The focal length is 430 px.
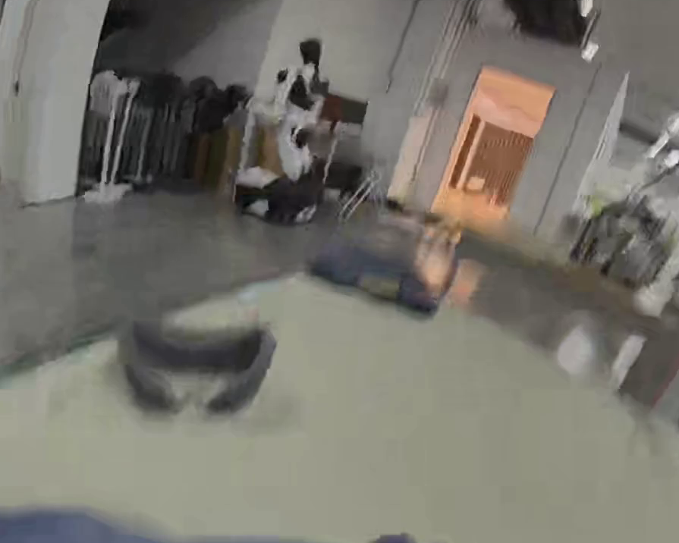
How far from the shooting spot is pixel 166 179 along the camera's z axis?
461.8cm

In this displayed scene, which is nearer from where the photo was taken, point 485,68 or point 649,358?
point 649,358

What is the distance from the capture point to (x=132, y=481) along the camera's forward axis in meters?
0.35

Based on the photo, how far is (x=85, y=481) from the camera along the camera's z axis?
13.16 inches

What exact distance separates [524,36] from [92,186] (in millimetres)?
5819

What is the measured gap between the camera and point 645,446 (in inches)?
24.77

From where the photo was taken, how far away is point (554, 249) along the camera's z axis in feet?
4.64

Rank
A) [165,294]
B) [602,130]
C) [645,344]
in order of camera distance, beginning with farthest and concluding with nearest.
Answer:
[602,130] → [165,294] → [645,344]

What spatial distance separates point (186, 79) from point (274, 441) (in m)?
5.72

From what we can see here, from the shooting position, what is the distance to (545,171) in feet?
18.71

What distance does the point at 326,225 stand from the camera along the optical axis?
4147 mm

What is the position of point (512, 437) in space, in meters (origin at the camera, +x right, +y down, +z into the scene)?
(0.251, 0.238, 0.559)

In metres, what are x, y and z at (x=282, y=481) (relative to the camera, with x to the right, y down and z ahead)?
(-0.064, 0.205, 0.398)

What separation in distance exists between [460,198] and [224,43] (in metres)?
4.02

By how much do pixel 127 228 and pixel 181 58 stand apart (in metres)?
3.31

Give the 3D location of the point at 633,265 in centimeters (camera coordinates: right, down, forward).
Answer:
(90.9, -6.7, 116.0)

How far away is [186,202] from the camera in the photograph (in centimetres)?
390.7

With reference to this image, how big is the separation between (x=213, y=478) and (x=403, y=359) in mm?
397

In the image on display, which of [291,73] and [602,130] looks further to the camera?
[602,130]

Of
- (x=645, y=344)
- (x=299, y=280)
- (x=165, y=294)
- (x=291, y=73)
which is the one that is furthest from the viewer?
(x=291, y=73)

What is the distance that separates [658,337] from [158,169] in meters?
4.75

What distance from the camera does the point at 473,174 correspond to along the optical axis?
637.7 centimetres
